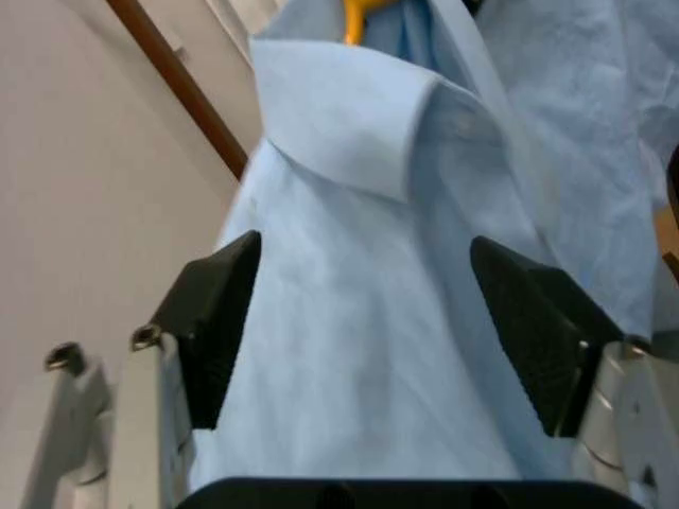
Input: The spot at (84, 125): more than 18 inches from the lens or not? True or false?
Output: true
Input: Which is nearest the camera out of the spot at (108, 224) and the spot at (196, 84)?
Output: the spot at (108, 224)
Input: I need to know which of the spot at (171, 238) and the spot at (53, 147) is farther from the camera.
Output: the spot at (171, 238)
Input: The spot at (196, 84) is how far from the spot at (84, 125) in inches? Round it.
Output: 11 inches
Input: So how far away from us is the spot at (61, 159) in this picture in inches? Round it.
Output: 23 inches
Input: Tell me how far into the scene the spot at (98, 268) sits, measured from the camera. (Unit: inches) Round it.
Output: 23 inches
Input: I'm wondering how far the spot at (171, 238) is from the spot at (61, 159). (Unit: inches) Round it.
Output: 8 inches
